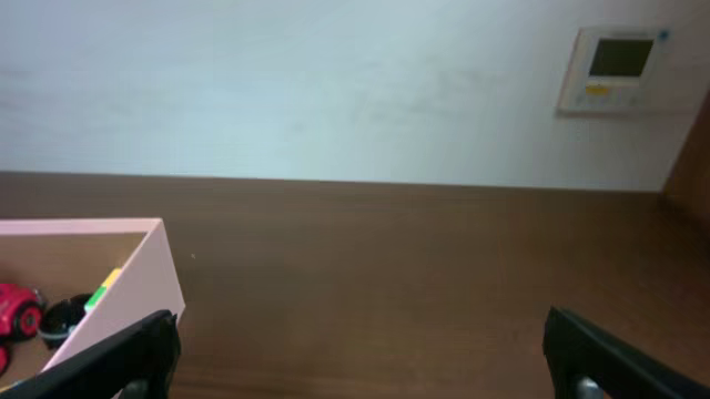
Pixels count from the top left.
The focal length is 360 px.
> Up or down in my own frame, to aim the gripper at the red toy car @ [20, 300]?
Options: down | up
down
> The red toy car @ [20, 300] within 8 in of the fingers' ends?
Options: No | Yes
No
